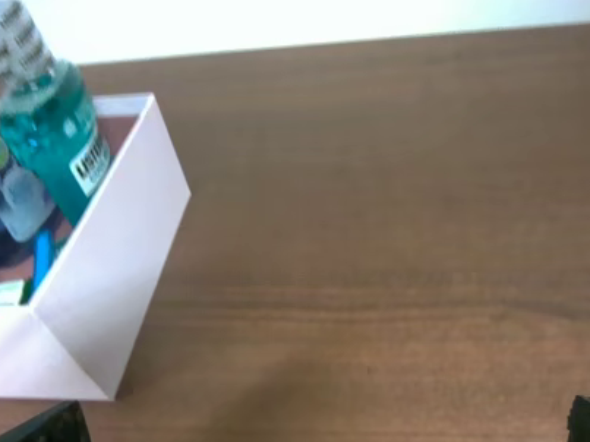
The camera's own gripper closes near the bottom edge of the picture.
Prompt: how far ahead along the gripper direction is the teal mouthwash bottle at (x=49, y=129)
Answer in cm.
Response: 19.8 cm.

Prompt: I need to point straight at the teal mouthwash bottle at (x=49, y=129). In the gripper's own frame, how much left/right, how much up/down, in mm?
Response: Left: 152 mm; up: 24 mm.

